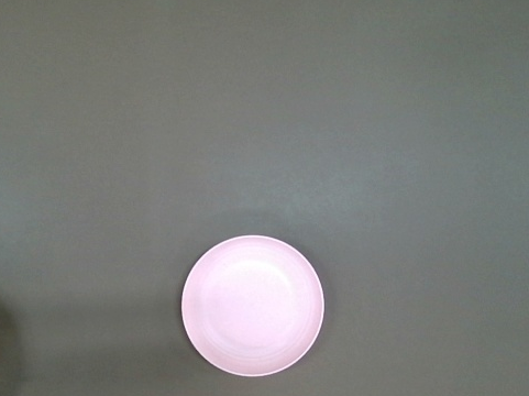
Is the pink plate at x=253, y=307's width under 9 cm? Format: JSON

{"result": false}

